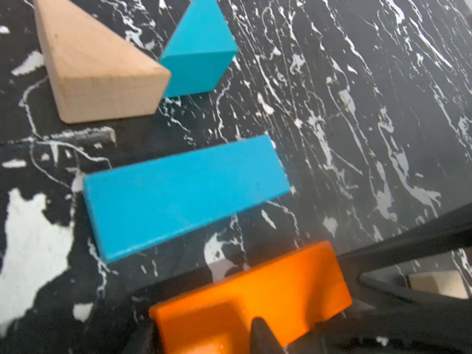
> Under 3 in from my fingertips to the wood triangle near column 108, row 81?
no
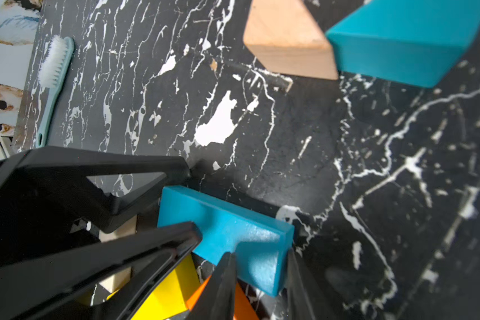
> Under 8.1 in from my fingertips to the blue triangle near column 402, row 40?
yes
